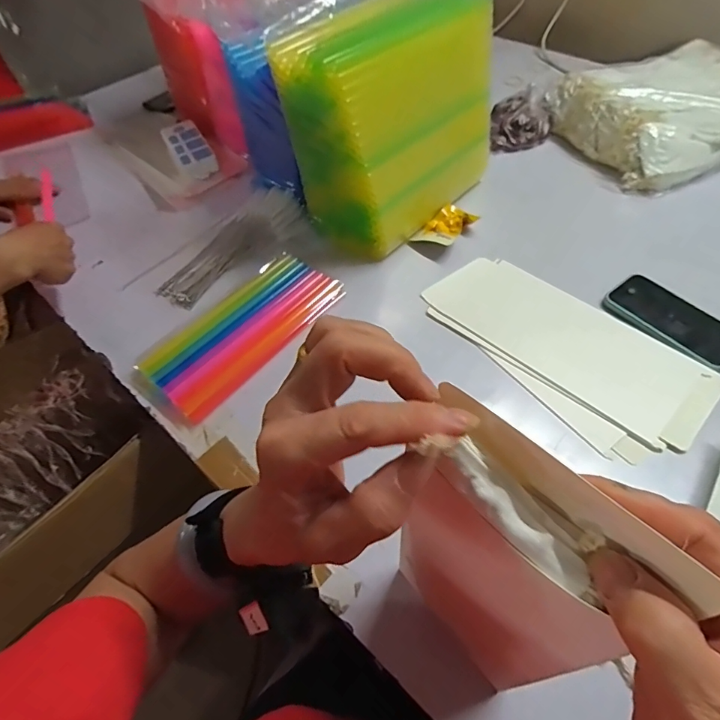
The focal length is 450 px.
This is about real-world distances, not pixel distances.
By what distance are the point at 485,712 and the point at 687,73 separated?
1.027m

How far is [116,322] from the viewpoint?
67.7cm

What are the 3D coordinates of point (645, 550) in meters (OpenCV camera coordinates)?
(0.104, 0.069, 0.164)

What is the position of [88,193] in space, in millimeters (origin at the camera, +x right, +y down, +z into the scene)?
(-510, -313, 850)

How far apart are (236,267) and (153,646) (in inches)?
20.45

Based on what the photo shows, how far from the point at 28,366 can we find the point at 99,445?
18.2 centimetres

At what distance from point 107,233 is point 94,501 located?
458mm

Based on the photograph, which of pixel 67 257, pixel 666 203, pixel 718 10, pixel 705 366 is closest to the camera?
pixel 705 366

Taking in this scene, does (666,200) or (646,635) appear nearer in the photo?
(646,635)

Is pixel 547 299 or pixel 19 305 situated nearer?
pixel 547 299

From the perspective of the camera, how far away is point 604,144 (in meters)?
0.782

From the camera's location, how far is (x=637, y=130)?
0.729 metres

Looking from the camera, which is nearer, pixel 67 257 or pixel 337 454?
pixel 337 454

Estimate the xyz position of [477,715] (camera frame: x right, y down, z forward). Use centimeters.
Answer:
(9.6, 29.0, 36.8)

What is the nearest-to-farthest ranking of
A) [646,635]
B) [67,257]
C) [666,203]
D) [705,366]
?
[646,635] → [705,366] → [67,257] → [666,203]

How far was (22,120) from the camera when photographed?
95.1cm

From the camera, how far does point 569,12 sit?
1.093 m

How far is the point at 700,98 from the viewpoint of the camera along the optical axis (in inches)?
30.10

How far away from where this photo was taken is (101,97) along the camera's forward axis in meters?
1.079

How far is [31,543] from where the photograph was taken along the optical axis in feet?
1.721

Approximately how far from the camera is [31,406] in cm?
62.4

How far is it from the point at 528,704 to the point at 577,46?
4.655ft

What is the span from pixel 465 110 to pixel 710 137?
16.55 inches
